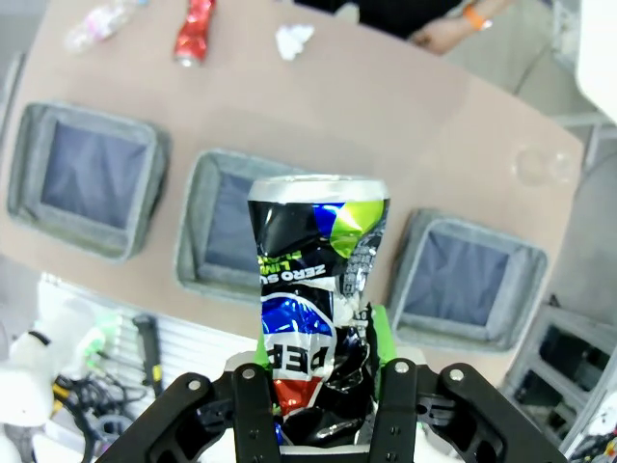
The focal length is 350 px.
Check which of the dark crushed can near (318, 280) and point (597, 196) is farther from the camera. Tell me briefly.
I think point (597, 196).
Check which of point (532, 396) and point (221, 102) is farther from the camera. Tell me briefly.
I think point (532, 396).
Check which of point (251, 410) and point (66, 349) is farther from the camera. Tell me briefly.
I think point (66, 349).
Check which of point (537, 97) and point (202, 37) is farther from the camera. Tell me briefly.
I think point (537, 97).
